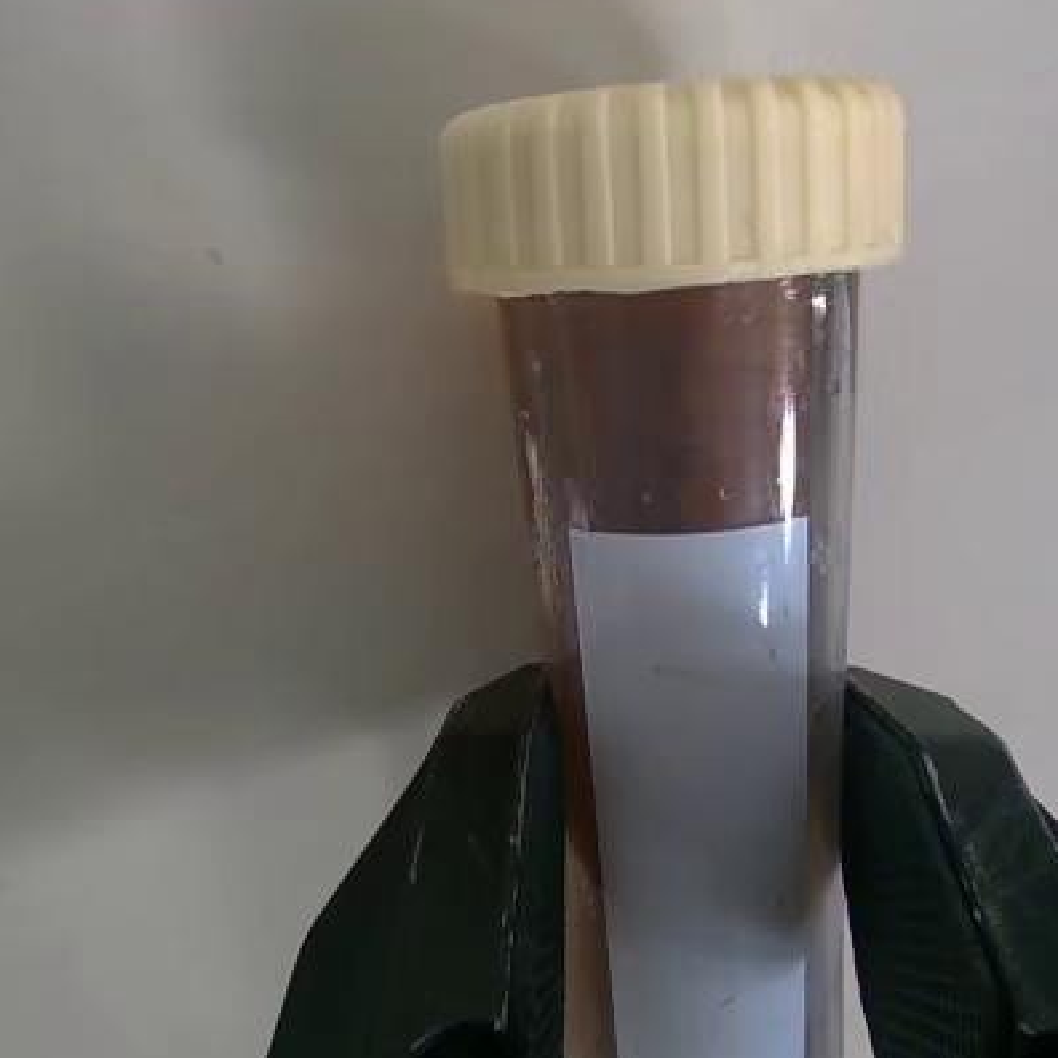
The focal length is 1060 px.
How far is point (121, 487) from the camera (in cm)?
8.8
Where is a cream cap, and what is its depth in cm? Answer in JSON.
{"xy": [629, 191], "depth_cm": 6.7}
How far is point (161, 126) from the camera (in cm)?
8.2
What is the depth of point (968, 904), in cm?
6.5
